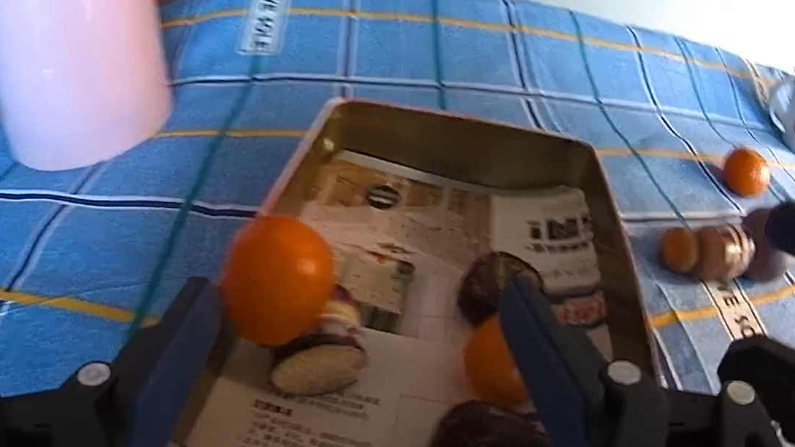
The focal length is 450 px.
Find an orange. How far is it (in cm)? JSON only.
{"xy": [279, 265], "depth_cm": 12.1}
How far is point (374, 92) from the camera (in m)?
0.350
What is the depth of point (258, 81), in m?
0.354
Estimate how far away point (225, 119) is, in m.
0.310
